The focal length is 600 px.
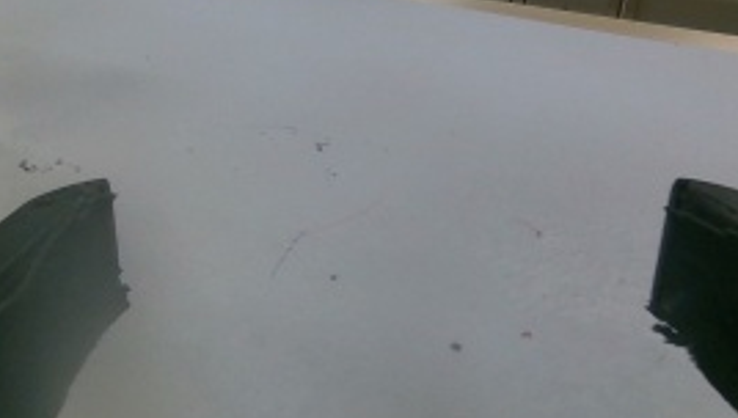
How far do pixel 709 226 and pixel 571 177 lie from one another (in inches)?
6.77

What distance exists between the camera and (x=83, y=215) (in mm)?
82

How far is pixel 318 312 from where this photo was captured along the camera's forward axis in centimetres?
18.9

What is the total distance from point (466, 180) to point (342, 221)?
0.058 meters

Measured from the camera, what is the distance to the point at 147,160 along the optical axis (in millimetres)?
259

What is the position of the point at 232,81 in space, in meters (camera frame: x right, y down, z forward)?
(-0.077, -0.072, 0.328)

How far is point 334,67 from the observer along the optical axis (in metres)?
0.345

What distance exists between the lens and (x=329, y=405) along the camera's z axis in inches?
6.36

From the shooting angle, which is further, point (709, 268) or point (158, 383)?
point (158, 383)

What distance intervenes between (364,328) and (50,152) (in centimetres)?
17.6

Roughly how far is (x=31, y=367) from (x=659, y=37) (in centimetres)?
48.7

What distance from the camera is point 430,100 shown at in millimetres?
310

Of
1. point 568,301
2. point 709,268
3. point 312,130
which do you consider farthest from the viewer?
point 312,130

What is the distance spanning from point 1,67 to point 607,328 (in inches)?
13.97

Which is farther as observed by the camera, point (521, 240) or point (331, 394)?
point (521, 240)

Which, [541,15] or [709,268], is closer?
[709,268]

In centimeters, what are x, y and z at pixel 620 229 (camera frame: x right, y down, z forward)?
(9.1, 0.7, 22.5)

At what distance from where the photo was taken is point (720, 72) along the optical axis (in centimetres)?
33.9

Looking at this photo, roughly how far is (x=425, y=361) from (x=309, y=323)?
0.037 metres

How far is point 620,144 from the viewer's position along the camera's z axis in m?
0.275

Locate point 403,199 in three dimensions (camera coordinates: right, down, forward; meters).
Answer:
(0.013, -0.004, 0.239)

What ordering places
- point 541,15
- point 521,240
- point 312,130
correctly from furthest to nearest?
point 541,15 > point 312,130 > point 521,240

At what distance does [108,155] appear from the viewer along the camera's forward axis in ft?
0.863
